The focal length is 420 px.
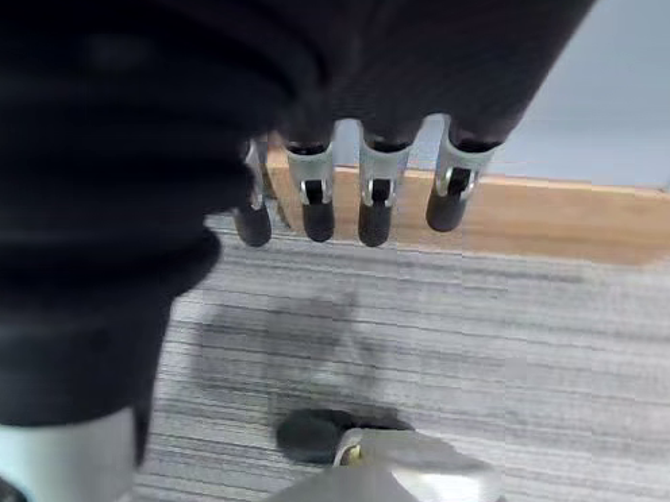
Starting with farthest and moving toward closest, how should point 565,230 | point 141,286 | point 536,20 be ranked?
point 565,230, point 536,20, point 141,286

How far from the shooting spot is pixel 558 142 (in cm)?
39.2

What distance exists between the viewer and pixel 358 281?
0.61 metres

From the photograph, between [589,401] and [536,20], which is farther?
[589,401]

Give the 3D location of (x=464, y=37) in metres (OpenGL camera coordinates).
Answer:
(0.023, 0.039, -0.085)

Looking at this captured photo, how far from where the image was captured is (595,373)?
0.57 metres

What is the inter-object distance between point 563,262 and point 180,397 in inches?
22.03

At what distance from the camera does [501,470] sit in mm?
536

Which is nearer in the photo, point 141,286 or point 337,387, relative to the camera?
point 141,286

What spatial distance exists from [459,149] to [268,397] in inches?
19.37

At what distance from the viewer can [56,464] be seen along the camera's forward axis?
0.06 m

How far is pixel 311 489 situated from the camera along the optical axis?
18.0 cm

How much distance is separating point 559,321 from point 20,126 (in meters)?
0.65

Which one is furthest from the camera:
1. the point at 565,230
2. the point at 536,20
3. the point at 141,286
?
the point at 565,230

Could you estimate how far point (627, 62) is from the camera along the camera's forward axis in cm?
30.0

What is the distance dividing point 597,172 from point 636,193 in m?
0.06

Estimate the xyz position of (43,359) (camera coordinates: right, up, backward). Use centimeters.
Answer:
(-4.0, -1.5, -5.7)

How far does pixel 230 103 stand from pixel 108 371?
1.79 inches

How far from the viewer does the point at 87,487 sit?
6.7cm

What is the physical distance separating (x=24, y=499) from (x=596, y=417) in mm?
651

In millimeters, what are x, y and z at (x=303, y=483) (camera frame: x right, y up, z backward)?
(-16, -116, -203)

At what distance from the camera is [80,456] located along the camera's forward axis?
0.217 ft
